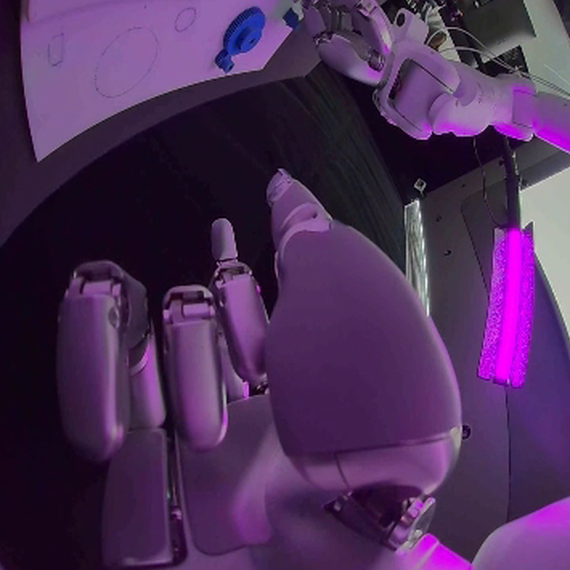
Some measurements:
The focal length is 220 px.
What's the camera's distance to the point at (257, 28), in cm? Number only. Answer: 19.2
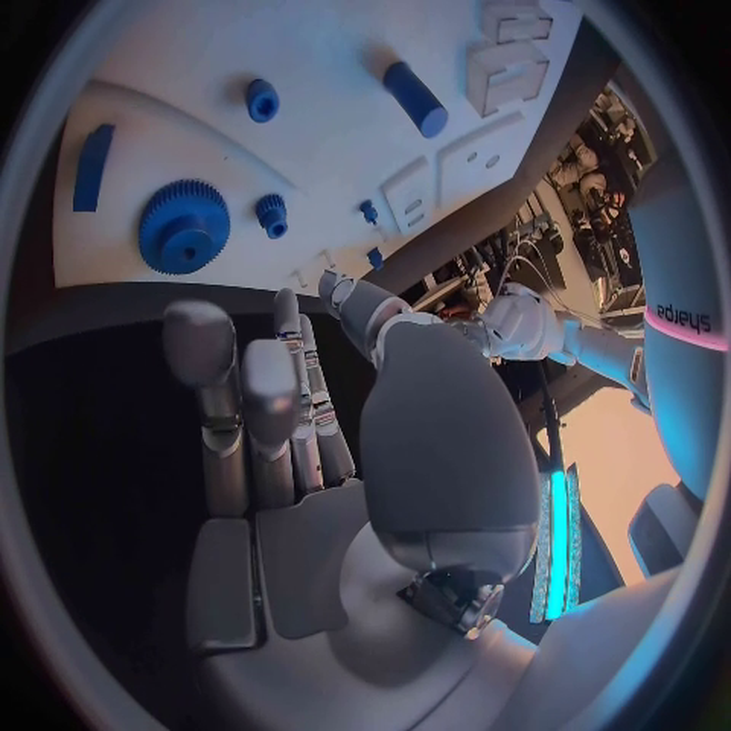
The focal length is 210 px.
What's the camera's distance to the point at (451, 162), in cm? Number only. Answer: 16.3
